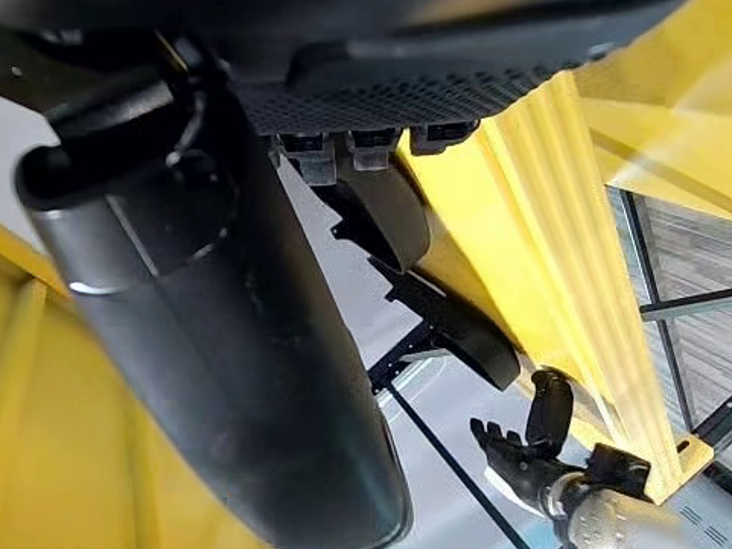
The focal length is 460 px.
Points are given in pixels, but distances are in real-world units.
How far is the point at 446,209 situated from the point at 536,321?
5.9 cm

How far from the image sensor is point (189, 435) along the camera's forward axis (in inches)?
2.43

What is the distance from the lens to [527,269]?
140 mm

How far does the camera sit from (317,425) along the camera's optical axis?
6.3 centimetres

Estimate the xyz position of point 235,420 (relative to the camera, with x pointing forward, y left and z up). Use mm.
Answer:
(59, 17, -19)

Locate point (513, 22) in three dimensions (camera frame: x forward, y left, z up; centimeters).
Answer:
(5.0, -1.5, 2.6)

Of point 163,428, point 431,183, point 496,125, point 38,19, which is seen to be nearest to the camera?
point 38,19

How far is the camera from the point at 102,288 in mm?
50

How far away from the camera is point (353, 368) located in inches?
2.68

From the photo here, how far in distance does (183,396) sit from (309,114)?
0.043 meters

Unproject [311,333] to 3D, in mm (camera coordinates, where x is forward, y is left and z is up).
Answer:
(61, 7, -8)

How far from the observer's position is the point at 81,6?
0.042 metres

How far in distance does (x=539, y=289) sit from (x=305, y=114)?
10.4cm

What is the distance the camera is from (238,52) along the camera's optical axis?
51mm

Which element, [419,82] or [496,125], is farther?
[496,125]

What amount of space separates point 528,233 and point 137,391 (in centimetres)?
9.9

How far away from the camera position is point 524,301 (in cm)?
16.4

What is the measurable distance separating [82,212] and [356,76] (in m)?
0.035

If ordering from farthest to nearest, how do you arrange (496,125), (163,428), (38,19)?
1. (496,125)
2. (163,428)
3. (38,19)

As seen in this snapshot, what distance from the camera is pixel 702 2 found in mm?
237

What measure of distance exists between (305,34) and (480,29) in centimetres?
1.8

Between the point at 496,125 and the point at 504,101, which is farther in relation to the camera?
the point at 496,125

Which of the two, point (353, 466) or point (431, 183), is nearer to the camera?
point (353, 466)
